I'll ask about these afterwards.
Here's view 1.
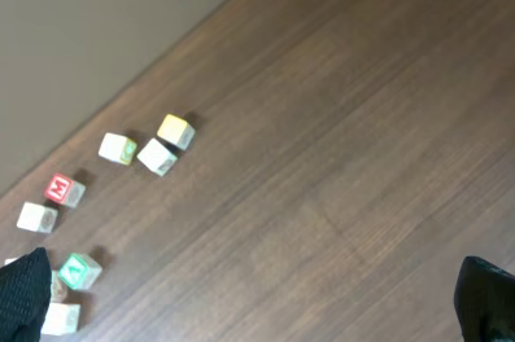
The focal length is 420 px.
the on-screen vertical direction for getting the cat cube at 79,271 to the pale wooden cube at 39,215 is up
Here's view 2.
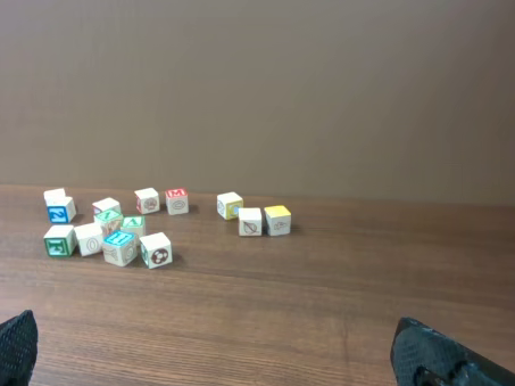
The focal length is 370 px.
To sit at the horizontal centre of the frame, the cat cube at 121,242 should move right.
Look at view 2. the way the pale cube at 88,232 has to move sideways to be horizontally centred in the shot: right.
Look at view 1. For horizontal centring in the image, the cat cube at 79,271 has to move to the right.
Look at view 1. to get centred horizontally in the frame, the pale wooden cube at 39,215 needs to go right.
